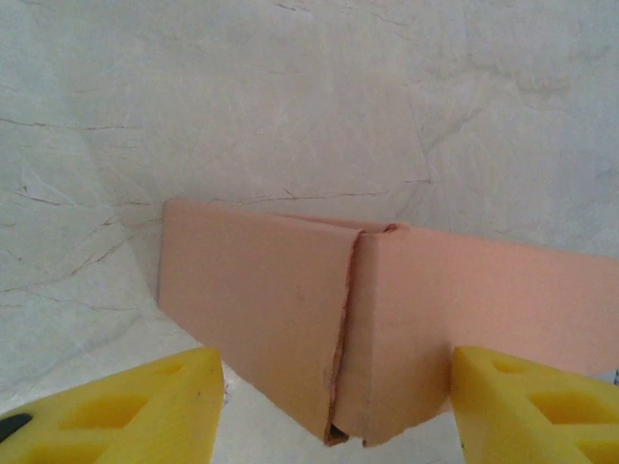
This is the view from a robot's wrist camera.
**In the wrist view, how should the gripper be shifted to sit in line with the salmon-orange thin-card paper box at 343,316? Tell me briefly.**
Roughly 0.1 centimetres right and 2.1 centimetres up.

